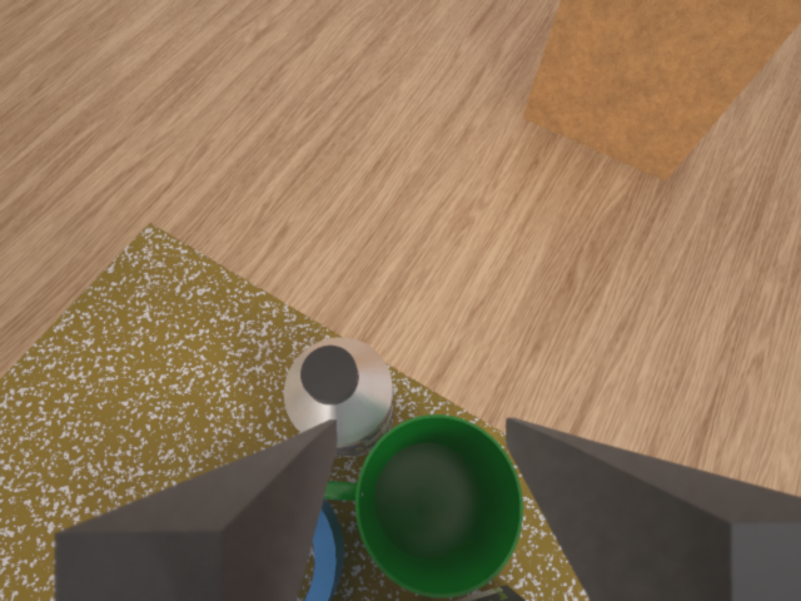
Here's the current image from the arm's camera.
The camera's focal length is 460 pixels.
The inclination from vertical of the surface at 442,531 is 90 degrees.
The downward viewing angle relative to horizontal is 67 degrees.
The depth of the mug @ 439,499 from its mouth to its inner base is 10.0 centimetres.
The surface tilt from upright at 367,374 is 37 degrees.
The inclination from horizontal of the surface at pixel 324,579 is 0 degrees.
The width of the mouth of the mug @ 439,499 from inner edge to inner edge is 8.7 centimetres.
